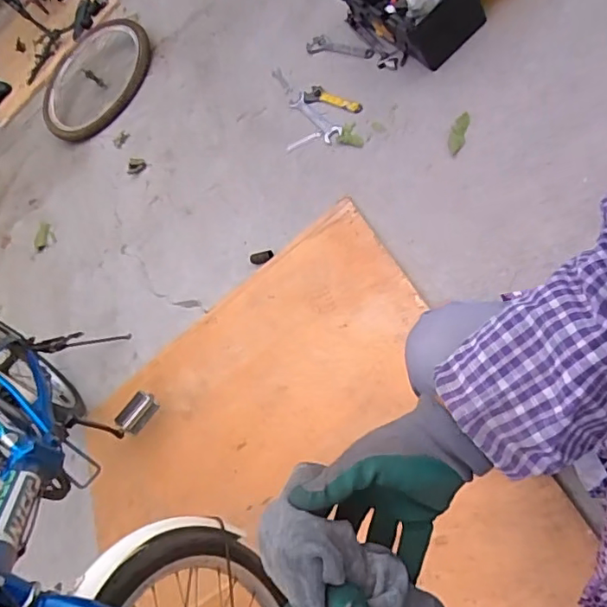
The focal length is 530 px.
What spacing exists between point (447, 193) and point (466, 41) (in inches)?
17.87

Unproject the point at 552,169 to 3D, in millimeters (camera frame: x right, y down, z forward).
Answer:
(529, -286, 1073)

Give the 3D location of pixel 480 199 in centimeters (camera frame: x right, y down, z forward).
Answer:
(39.3, -23.4, 113.2)

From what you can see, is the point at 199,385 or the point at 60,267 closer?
the point at 199,385

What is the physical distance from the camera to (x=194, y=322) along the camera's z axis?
148.1 cm

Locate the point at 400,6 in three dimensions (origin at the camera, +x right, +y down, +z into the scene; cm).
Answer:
(28.2, -86.5, 144.3)

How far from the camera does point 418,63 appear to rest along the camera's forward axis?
134.6 centimetres

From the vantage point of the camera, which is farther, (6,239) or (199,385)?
(6,239)

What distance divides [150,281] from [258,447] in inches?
28.02

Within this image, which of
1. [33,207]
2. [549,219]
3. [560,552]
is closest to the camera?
[560,552]

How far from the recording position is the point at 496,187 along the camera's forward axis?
1126 mm

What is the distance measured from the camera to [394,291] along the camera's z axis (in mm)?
1138

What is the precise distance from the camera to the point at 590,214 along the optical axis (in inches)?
38.31

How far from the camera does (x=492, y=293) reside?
3.479 feet

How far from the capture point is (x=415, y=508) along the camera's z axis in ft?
1.483

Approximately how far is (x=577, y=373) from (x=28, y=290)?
2.068 m

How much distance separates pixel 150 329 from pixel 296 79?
35.82 inches

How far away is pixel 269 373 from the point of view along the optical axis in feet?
4.086

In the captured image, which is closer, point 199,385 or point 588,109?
point 588,109

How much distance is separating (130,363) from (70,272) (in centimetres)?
58.2

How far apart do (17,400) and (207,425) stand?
1.339ft

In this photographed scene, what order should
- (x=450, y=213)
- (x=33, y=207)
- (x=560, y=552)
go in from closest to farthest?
1. (x=560, y=552)
2. (x=450, y=213)
3. (x=33, y=207)

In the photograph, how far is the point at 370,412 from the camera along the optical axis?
1.068m
